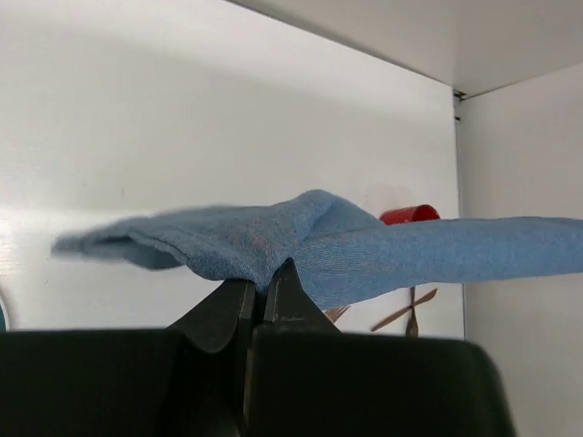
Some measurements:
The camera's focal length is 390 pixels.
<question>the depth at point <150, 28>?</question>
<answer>53.1 centimeters</answer>
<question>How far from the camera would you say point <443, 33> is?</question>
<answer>69.8 centimeters</answer>
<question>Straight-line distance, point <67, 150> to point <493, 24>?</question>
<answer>69.2 centimeters</answer>
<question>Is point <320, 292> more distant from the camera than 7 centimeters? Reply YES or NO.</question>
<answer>YES</answer>
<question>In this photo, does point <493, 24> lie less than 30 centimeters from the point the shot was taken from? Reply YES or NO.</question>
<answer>NO</answer>
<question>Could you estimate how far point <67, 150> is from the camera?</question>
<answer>45.9 centimeters</answer>
